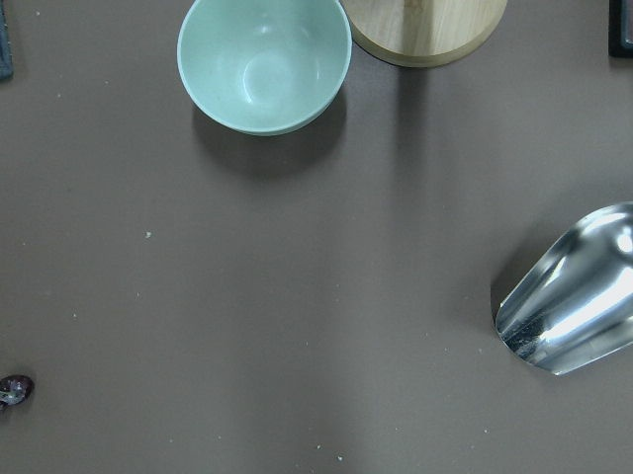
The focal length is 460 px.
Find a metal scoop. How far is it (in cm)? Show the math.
Position in the image: (566, 316)
Opposite edges: (564, 234), (564, 373)
Size in the image = 373 - 234 = 139 px
True size ≈ 10.5 cm
Distance from the camera = focal length × true size / size in the image = 460 × 10.5 / 139 = 34.7 cm
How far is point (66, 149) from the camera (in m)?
0.413
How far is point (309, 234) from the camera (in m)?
0.389
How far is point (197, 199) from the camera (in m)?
0.399
